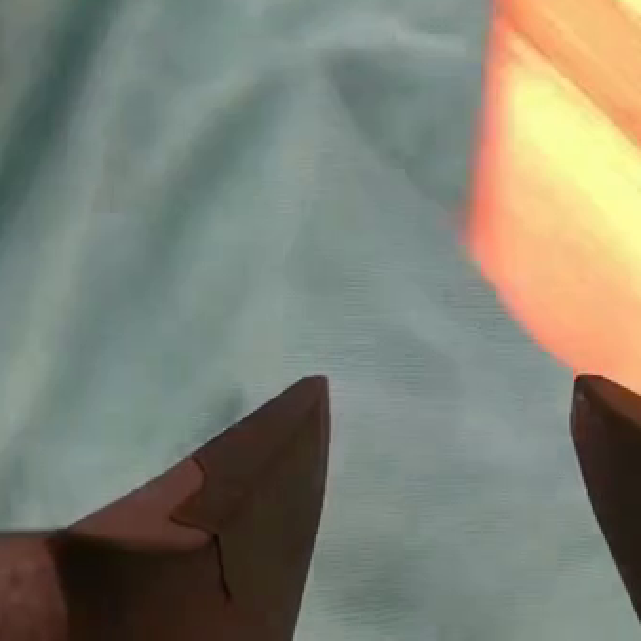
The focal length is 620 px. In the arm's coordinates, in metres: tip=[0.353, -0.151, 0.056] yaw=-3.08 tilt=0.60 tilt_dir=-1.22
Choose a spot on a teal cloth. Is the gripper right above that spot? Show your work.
Teal cloth: at (149, 238)
Where the gripper would land: (485, 416)
Error right in the image ≈ -0.105 m
Error up in the image ≈ 0.057 m
Image right, in the arm's axes = (cos(yaw), sin(yaw)) = (cos(-3.08), sin(-3.08)) = (-0.998, -0.062)
Image up, in the arm's axes = (-sin(yaw), cos(yaw)) = (0.062, -0.998)
Move = error right · image right + error up · image up = -0.105 · (-0.998, -0.062) + 0.057 · (0.062, -0.998) = (0.108, -0.050) m
Target = tip + move = (0.353, -0.151) + (0.108, -0.050) = (0.461, -0.201) m
Length of the move = √(0.108² + (-0.050)²) = 0.119 m
Lined up (within 0.02 m)? 0.119 ≥ 0.02, so no
